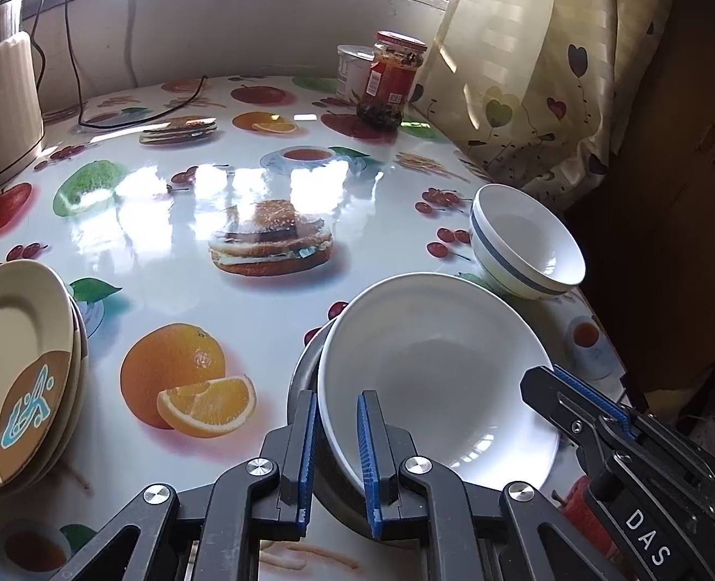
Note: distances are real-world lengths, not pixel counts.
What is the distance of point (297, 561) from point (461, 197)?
14.17 inches

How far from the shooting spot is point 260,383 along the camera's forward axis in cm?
17.5

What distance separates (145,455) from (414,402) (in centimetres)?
14.0

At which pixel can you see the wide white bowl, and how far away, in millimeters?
(435,370), 155 millimeters

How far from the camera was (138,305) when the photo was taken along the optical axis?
0.180m

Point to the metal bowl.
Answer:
(307, 365)

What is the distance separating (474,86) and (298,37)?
1.046 feet

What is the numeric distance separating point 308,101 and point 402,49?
167 mm

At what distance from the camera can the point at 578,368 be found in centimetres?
24.6

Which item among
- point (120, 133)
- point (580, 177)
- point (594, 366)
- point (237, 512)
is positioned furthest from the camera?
point (580, 177)

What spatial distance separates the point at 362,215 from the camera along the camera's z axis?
28.6 cm

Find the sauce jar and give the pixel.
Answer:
(394,80)

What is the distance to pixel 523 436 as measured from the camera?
5.17 inches

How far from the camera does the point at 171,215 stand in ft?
0.764

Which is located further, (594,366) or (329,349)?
(594,366)

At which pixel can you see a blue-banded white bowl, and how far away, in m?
(528,244), 0.276 m

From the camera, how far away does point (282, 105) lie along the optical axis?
16.11 inches

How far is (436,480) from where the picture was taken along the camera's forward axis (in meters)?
0.069

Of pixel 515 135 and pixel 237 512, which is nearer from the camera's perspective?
pixel 237 512

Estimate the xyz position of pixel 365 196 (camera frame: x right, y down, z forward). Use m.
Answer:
(0.008, -0.088, 0.306)

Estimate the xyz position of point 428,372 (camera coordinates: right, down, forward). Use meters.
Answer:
(0.034, 0.039, 0.154)
